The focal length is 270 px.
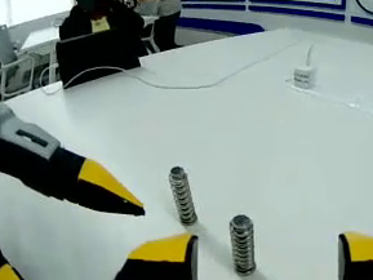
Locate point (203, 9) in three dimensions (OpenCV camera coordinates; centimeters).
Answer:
(15.4, -177.0, 343.3)

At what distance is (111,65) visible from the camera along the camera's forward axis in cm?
69.4

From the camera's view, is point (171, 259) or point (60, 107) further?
point (60, 107)

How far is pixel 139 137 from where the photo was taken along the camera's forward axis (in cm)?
39.3

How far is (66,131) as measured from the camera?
441 mm

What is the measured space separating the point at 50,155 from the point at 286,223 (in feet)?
0.64

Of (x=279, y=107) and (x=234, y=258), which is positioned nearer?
(x=234, y=258)

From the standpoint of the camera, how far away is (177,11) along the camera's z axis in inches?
100.56

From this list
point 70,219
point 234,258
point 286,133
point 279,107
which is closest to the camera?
point 234,258

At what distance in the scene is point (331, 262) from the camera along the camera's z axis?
0.582 ft

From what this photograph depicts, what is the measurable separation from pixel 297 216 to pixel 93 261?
190mm

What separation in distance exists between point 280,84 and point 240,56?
0.26 meters

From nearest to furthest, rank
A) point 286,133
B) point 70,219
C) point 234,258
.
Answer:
point 234,258, point 70,219, point 286,133

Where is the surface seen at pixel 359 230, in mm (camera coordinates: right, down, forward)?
(144, 85, 194)

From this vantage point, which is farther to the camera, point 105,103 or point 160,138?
point 105,103

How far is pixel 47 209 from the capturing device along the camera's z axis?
10.92 inches

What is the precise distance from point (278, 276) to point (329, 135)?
22.6cm

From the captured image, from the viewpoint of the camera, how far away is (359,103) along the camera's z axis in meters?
0.40

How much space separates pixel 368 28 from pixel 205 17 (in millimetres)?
2288

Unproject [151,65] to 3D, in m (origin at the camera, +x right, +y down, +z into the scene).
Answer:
(-0.103, -0.201, 0.733)

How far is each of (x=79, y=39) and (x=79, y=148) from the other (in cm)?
34.7

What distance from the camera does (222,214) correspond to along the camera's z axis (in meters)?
0.25

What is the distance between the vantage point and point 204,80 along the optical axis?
1.879 feet
